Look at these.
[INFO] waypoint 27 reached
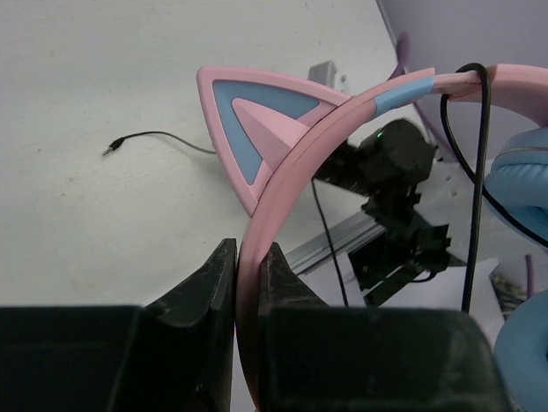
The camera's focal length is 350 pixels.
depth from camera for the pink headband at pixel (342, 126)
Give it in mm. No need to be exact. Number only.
119
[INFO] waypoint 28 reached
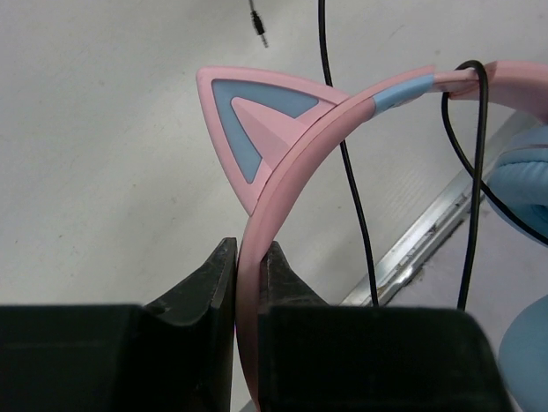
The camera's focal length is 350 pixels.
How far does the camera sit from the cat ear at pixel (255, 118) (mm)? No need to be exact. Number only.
119
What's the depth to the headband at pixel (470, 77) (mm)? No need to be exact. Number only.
125
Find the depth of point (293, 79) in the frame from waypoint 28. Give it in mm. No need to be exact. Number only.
119
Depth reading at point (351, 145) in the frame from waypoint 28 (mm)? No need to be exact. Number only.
376
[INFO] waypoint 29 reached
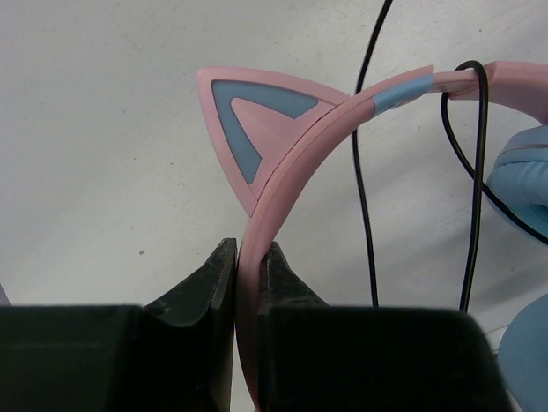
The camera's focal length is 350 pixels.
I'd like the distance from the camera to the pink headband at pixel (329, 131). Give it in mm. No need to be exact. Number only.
118
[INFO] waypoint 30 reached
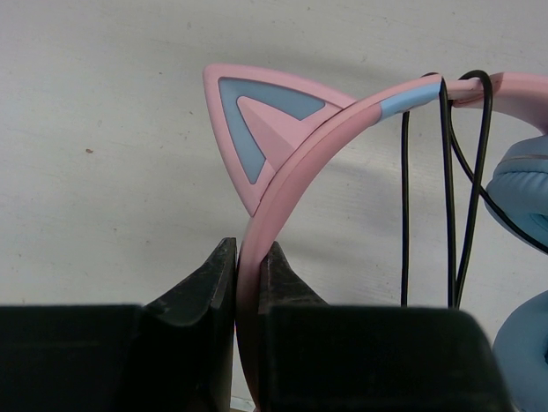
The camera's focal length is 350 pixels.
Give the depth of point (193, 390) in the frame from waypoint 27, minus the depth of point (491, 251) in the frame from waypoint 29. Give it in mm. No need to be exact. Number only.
-202
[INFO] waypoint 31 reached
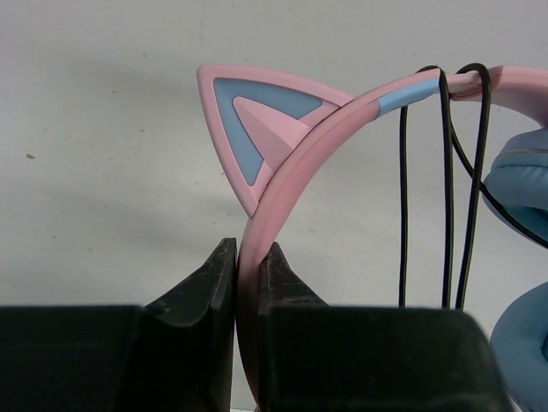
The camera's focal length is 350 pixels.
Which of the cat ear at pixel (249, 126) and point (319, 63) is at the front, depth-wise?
cat ear at pixel (249, 126)
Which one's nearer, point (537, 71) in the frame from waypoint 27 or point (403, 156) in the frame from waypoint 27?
point (537, 71) in the frame from waypoint 27
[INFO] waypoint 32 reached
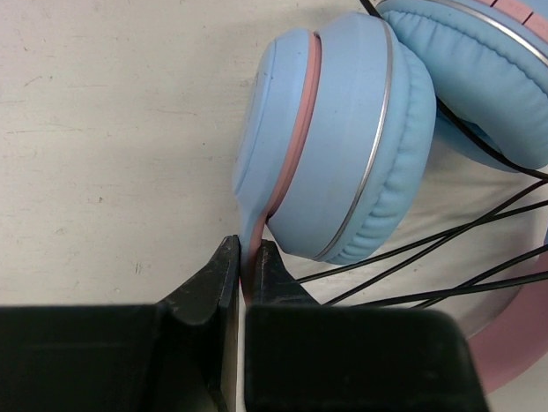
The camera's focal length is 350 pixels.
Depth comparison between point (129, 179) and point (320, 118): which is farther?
point (129, 179)
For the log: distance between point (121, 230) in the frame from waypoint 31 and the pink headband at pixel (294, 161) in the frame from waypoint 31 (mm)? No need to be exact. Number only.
281
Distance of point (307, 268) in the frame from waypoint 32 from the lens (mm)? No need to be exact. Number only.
205
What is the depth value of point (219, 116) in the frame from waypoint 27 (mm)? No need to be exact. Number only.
119
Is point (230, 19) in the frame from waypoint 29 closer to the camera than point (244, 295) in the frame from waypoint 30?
No.
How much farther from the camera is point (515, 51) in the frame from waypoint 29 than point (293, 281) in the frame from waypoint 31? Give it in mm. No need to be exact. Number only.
145
